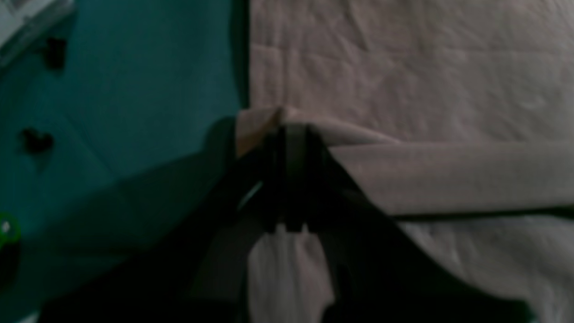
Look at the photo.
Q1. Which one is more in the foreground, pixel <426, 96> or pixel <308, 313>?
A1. In the depth comparison of pixel <426, 96> and pixel <308, 313>, the closer one is pixel <308, 313>.

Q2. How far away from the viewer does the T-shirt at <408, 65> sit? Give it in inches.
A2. From the viewpoint of this photo, the T-shirt at <408, 65> is 5.6 inches away.

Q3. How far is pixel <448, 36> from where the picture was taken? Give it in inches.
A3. From the lens, pixel <448, 36> is about 5.9 inches away.

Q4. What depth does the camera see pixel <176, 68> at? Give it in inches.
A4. The range from the camera to pixel <176, 68> is 5.3 inches.

